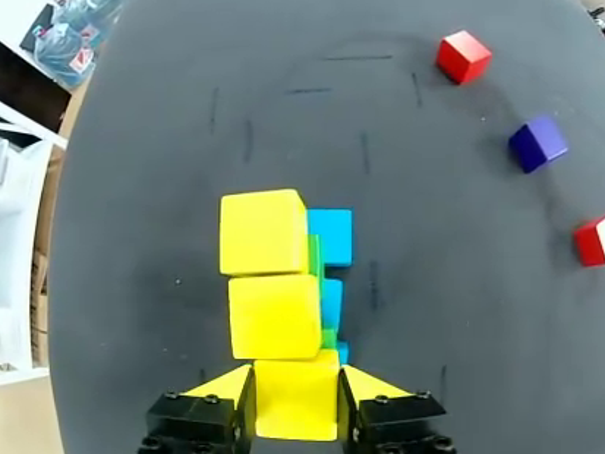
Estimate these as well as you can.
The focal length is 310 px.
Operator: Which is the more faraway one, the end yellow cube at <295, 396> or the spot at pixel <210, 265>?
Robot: The spot at pixel <210, 265>.
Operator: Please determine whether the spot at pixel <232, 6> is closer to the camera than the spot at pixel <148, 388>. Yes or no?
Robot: No.
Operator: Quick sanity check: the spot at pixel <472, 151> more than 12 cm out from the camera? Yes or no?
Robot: Yes.
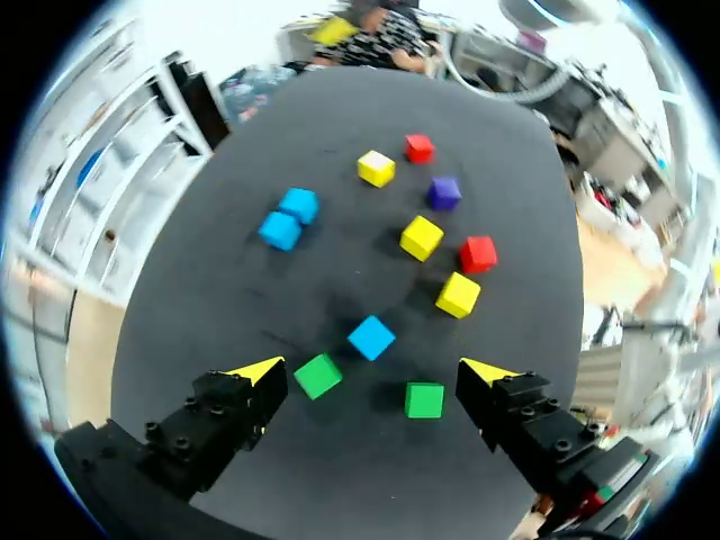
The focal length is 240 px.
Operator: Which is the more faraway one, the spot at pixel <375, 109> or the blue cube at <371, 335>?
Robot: The spot at pixel <375, 109>.
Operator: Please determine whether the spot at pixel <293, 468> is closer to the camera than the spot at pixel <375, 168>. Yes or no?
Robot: Yes.
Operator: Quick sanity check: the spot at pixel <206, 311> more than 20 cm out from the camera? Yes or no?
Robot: Yes.
